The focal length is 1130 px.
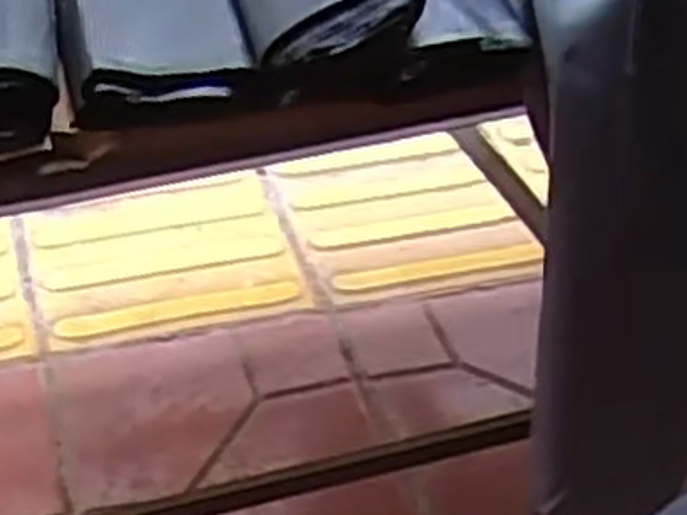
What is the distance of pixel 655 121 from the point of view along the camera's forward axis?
0.614 metres

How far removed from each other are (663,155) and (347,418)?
59.8 cm

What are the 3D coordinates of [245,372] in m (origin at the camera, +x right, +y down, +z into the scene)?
(-0.101, 0.117, 1.160)

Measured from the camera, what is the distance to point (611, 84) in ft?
1.920

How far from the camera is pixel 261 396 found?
1150 millimetres

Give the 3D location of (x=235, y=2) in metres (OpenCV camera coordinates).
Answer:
(-0.055, -0.128, 0.569)

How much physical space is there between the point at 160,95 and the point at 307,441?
669 mm

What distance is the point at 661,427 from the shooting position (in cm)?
73.2

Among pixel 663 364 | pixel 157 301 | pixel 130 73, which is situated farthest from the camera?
pixel 157 301

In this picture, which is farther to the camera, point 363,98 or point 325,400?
point 325,400

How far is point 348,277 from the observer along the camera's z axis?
1.297 m

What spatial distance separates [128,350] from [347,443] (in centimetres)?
24.0

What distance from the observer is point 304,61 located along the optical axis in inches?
20.58

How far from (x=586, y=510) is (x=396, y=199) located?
0.714m

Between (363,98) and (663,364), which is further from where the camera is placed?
(663,364)

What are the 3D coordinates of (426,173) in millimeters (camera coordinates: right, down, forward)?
(99, -104, 1434)

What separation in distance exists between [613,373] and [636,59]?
21.1 cm

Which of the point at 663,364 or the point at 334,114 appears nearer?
the point at 334,114

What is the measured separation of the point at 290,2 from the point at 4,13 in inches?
5.42

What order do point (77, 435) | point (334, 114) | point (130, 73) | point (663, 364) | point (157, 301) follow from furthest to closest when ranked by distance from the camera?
point (157, 301) → point (77, 435) → point (663, 364) → point (334, 114) → point (130, 73)

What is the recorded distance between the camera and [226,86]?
0.522 meters

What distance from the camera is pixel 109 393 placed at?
111.2 centimetres

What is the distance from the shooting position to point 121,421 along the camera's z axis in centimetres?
109.8
